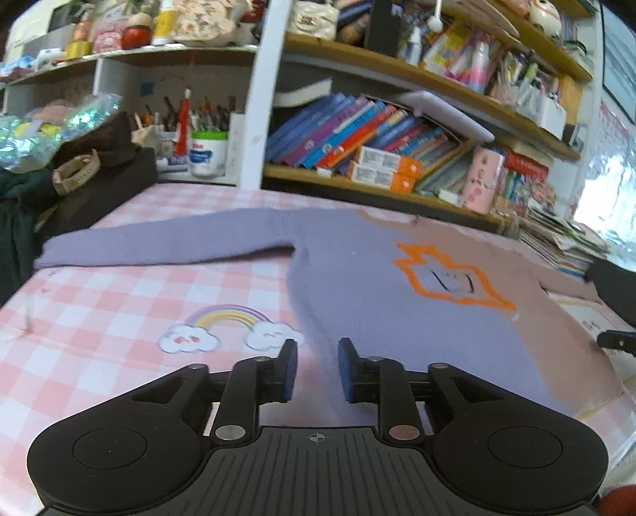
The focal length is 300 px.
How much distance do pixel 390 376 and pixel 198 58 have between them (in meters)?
0.774

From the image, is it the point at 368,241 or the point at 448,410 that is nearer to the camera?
the point at 448,410

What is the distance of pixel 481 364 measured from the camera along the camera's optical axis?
0.201 meters

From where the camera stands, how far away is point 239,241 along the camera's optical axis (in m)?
0.318

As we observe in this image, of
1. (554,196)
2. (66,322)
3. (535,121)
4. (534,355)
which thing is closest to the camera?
(66,322)

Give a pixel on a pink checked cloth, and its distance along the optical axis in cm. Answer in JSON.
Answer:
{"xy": [99, 318], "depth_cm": 18.3}

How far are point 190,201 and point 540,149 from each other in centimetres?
96.8

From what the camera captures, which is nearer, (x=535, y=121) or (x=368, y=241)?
(x=368, y=241)

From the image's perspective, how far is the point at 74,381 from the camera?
130 mm

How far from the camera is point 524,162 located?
2.253 ft

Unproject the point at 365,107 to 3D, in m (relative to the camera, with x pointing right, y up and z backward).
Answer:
(0.105, 0.375, -0.591)

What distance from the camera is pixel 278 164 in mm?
635

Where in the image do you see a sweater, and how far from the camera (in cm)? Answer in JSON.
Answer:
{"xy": [382, 294], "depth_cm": 27.7}

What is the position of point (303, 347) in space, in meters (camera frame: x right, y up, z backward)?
(-0.011, -0.052, -0.209)

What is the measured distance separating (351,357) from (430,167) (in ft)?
2.215

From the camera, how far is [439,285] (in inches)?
12.51

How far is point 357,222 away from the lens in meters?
0.452

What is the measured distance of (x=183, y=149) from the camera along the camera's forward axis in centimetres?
53.0

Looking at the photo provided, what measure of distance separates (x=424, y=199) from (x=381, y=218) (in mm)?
206

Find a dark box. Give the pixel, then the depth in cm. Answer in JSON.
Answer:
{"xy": [99, 187], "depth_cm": 35.0}
